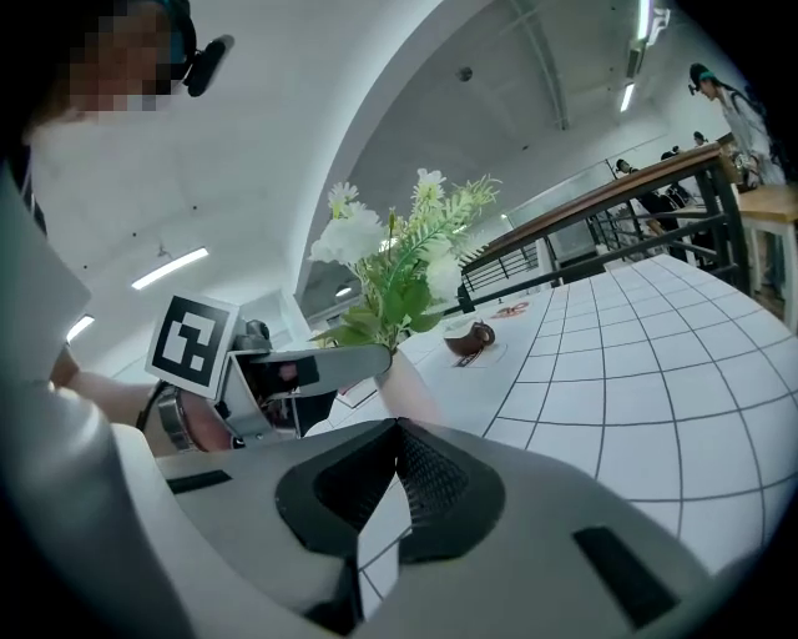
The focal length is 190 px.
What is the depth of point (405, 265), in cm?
15.4
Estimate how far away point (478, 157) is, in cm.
306.4
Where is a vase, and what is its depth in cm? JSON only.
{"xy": [405, 396], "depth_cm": 19.1}
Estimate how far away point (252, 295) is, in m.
2.927
